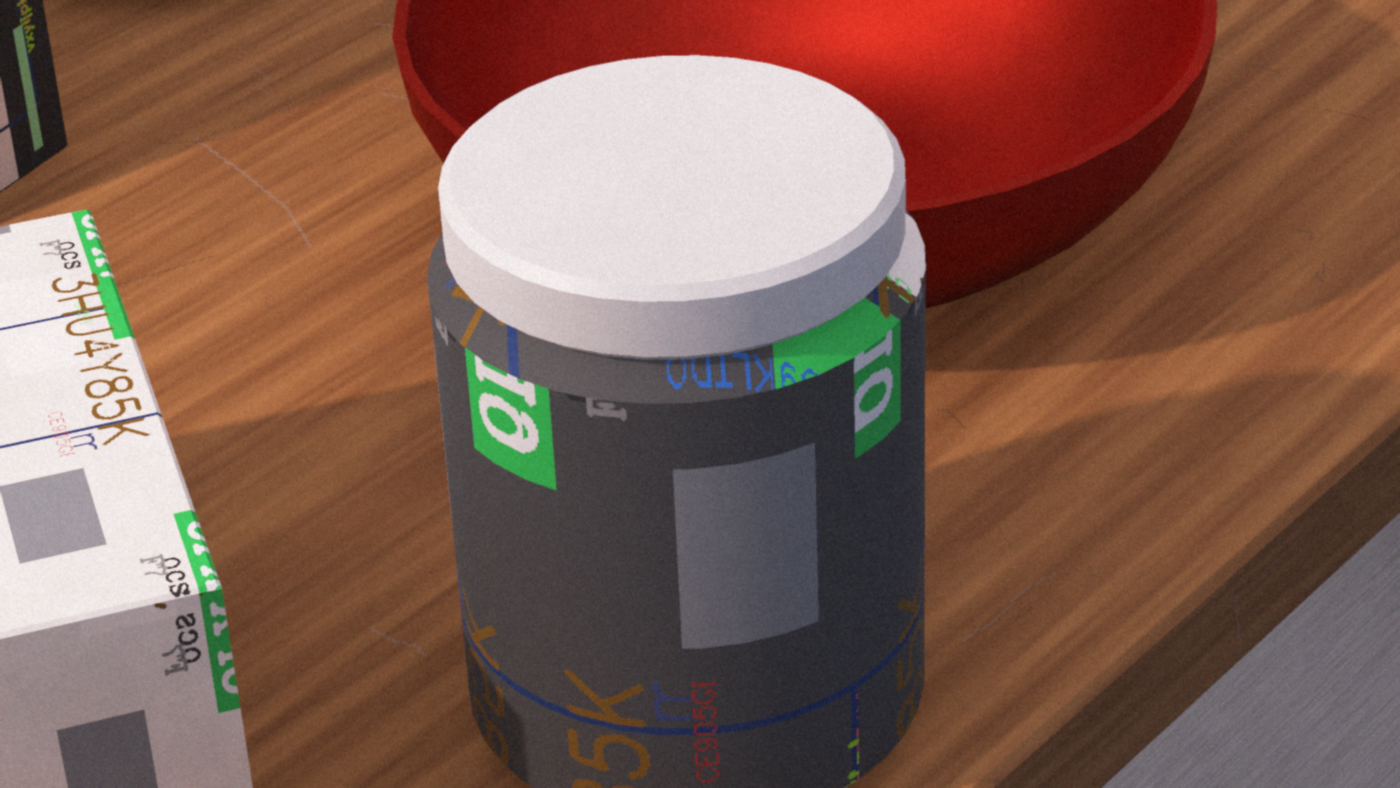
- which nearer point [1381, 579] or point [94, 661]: Point [94, 661]
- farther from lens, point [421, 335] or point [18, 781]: Point [421, 335]
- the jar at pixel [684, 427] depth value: 54.1 centimetres
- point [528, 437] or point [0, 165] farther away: Point [0, 165]
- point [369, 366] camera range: 73.1 centimetres
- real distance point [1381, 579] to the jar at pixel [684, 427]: 125.9 centimetres
